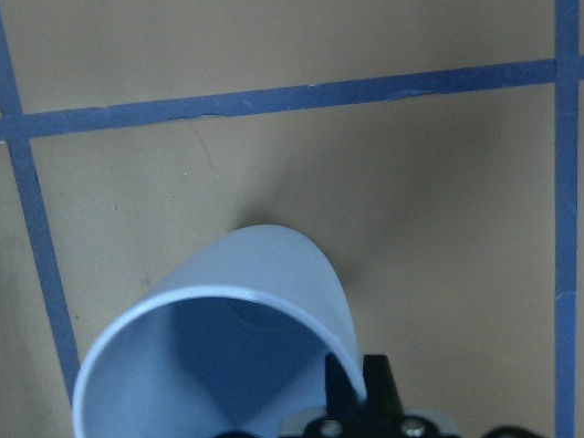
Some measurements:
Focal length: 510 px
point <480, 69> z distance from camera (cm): 20.6
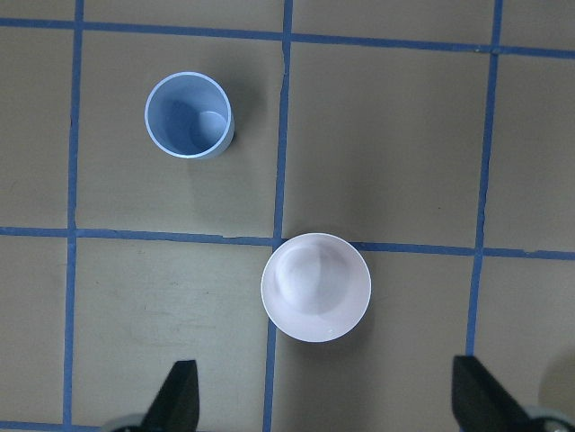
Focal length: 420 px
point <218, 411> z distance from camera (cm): 49.9
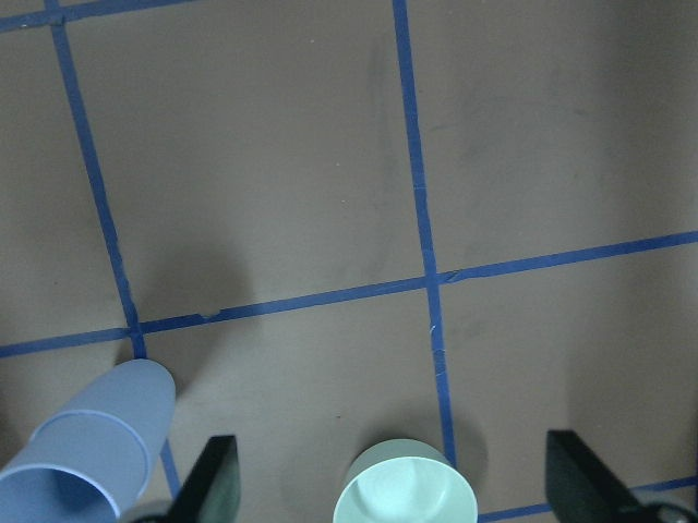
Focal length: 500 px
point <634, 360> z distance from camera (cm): 44.1
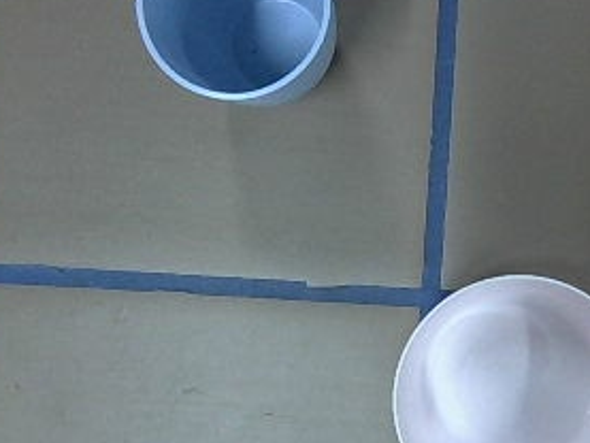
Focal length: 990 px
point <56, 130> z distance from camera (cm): 53.6
